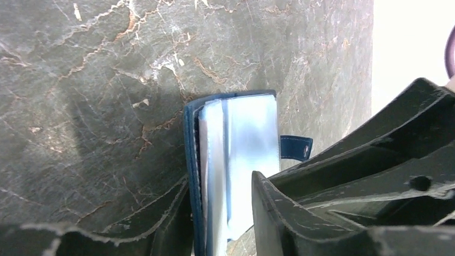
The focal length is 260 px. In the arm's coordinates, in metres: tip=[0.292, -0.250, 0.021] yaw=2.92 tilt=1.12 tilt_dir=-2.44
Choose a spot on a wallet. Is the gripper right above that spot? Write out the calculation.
Wallet: at (235, 145)
Going straight down, the gripper lands at: (222, 176)
Gap right in the picture ≈ 0.023 m
Gap up in the picture ≈ 0.015 m
Picture right, in the arm's axes = (cos(yaw), sin(yaw)) = (cos(2.92), sin(2.92)) = (-0.976, 0.220)
Picture up, in the arm's axes = (-sin(yaw), cos(yaw)) = (-0.220, -0.976)
Move = gap right × picture right + gap up × picture up = 0.023 × (-0.976, 0.220) + 0.015 × (-0.220, -0.976) = (-0.026, -0.010) m
Target = tip + move = (0.292, -0.250) + (-0.026, -0.010) = (0.266, -0.260) m
Length of the move = √((-0.026)² + (-0.010)²) = 0.028 m
Lined up (within 0.02 m)? 0.028 ≥ 0.02, so no
